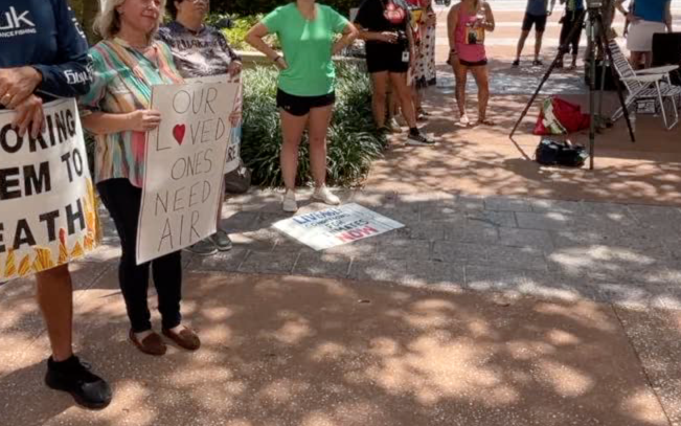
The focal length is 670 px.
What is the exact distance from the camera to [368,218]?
16.2 ft

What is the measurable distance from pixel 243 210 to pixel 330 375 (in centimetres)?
229

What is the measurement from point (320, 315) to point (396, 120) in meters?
4.49

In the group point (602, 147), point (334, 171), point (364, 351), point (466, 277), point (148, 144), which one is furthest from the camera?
point (602, 147)

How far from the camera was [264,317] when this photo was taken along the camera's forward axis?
3569 mm

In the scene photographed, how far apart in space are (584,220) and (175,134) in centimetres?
322

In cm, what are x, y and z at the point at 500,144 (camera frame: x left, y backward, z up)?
(-160, -692, 71)

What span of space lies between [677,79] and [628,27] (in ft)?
4.53

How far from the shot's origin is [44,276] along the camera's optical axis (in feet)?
8.57

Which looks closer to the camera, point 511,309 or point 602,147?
point 511,309

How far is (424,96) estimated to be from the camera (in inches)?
373

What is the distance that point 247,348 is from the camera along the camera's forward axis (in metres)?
3.29

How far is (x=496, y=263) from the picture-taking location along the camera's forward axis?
13.9ft

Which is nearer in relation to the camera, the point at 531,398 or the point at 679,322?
the point at 531,398

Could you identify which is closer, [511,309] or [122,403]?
[122,403]

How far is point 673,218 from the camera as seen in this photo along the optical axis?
5.00 m

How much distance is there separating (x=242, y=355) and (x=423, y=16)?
603 cm

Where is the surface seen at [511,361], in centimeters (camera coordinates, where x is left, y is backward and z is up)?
(-77, -322, -67)

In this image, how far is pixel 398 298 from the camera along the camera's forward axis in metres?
3.76

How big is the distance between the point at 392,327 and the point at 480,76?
15.3ft

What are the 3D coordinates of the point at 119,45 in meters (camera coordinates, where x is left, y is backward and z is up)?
(0.97, -2.81, 0.74)

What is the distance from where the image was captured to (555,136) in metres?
6.96

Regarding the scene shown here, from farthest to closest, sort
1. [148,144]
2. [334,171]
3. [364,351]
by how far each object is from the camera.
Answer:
1. [334,171]
2. [364,351]
3. [148,144]
